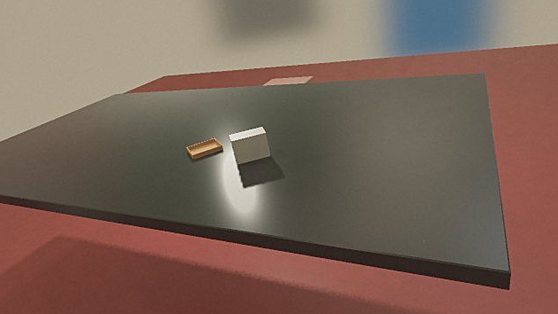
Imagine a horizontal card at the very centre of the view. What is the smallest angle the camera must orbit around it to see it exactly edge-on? approximately 25 degrees
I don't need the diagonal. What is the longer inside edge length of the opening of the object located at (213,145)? approximately 7.6 centimeters
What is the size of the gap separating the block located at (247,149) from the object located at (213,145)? approximately 7.2 centimeters
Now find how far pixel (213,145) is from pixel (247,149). approximately 17.7 centimeters
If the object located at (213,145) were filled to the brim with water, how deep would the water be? approximately 1.0 centimeters
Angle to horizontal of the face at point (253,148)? approximately 90 degrees
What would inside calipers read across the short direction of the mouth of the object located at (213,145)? approximately 6.4 centimeters
